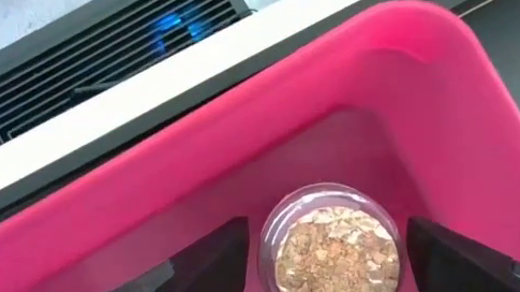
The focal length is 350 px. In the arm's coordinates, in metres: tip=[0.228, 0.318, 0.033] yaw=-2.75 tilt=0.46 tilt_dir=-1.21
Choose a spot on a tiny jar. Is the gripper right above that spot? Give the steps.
Tiny jar: pixel (331, 253)
Spot straight below the gripper: (329, 230)
Error right in the picture ≈ -0.001 m
Error up in the picture ≈ -0.005 m
Picture right, in the arm's axes = (cos(yaw), sin(yaw)) = (cos(-2.75), sin(-2.75)) = (-0.924, -0.382)
Picture up, in the arm's axes = (-sin(yaw), cos(yaw)) = (0.382, -0.924)
Move = error right * picture right + error up * picture up = -0.001 * (-0.924, -0.382) + (-0.005) * (0.382, -0.924) = (-0.001, 0.005) m
Goal = tip + move = (0.228, 0.318) + (-0.001, 0.005) = (0.227, 0.323) m
Distance to move = sqrt((-0.001)^2 + 0.005^2) = 0.005 m
Lined up (within 0.02 m)? 0.005 < 0.02, so yes
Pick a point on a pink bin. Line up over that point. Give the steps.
Pink bin: pixel (382, 114)
Spot straight below the gripper: (329, 230)
Error right in the picture ≈ 0.025 m
Error up in the picture ≈ 0.044 m
Picture right, in the arm's axes = (cos(yaw), sin(yaw)) = (cos(-2.75), sin(-2.75)) = (-0.924, -0.382)
Picture up, in the arm's axes = (-sin(yaw), cos(yaw)) = (0.382, -0.924)
Move = error right * picture right + error up * picture up = 0.025 * (-0.924, -0.382) + 0.044 * (0.382, -0.924) = (-0.006, -0.050) m
Goal = tip + move = (0.228, 0.318) + (-0.006, -0.050) = (0.222, 0.268) m
Distance to move = sqrt((-0.006)^2 + (-0.050)^2) = 0.050 m
Lined up before the move (within 0.02 m)? 0.050 >= 0.02, so no
